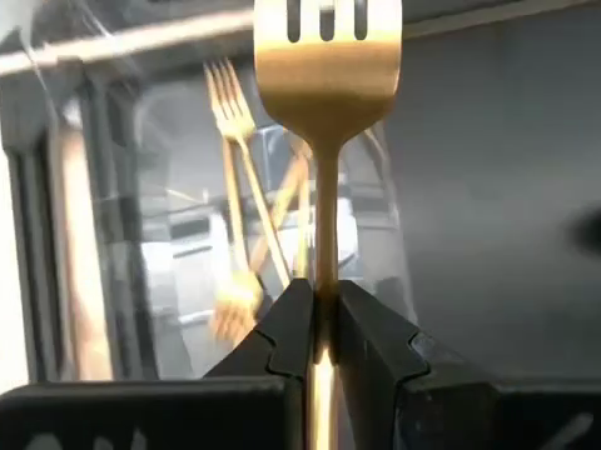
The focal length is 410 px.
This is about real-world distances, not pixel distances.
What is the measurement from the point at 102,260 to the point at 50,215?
0.157ft

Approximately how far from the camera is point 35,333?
266 mm

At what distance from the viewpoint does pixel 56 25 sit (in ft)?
0.970

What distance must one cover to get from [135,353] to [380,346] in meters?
0.251

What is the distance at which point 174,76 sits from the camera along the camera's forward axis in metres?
0.300

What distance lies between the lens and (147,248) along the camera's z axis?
28.7 cm

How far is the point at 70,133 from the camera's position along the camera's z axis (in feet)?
0.925

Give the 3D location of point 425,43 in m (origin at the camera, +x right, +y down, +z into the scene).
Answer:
(0.093, -0.136, 0.307)

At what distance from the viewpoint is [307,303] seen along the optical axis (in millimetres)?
89

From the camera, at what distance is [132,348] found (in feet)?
0.900

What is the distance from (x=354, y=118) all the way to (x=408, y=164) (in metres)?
0.215

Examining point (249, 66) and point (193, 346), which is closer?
point (193, 346)

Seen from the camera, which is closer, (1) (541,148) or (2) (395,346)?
(2) (395,346)

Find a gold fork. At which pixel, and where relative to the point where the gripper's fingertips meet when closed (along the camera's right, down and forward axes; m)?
[327, 75], offset (-0.001, -0.052, -0.024)

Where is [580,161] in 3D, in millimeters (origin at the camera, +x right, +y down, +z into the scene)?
(197, -45, 290)

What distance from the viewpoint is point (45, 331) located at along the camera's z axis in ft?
0.876

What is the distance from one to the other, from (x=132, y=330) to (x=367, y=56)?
256 millimetres

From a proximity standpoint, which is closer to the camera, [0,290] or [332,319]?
[332,319]
